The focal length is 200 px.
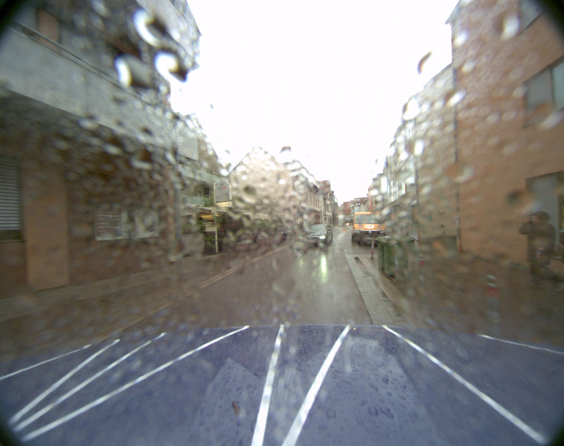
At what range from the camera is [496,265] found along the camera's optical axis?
6924 millimetres

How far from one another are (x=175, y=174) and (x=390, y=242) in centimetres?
627

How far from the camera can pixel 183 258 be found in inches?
448

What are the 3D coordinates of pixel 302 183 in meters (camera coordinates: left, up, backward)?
(-2.48, 5.32, -25.39)

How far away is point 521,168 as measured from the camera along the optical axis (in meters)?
5.96

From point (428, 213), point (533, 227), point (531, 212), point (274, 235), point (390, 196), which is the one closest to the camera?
point (533, 227)

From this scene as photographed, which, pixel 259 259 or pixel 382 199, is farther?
pixel 382 199

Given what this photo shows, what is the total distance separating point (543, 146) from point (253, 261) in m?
9.86

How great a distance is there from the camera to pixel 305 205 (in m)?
26.2

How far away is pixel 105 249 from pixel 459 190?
1306 cm

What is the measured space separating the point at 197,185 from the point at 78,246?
19293mm

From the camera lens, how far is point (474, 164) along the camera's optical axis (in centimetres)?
772

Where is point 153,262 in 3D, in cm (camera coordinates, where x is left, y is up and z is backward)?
(444, -130, -682)

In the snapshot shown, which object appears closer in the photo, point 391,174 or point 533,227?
point 533,227

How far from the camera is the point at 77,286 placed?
496 centimetres

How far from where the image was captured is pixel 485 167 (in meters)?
7.26

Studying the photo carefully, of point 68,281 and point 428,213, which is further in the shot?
point 428,213

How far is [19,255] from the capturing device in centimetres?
414

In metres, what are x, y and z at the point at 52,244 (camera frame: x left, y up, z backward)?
(5.33, -0.45, -4.57)

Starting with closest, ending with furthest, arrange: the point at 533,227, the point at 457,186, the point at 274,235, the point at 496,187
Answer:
the point at 533,227
the point at 496,187
the point at 457,186
the point at 274,235

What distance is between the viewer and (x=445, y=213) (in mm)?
12378

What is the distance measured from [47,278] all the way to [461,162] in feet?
46.2

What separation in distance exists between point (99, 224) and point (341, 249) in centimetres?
1075
